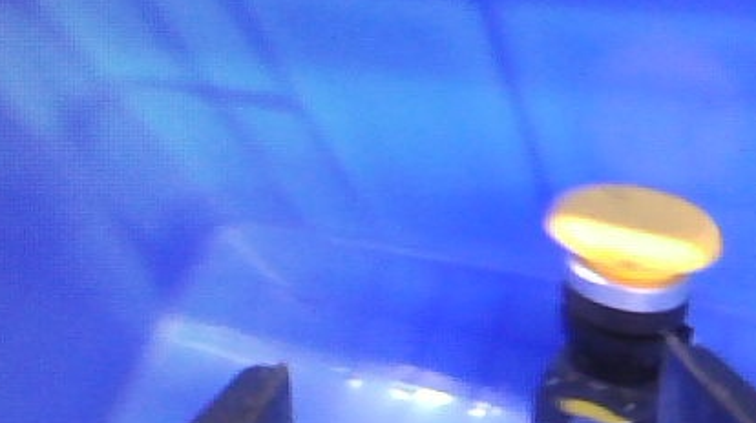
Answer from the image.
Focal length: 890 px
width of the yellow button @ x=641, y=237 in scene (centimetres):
3.8
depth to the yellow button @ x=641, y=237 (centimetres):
20.0
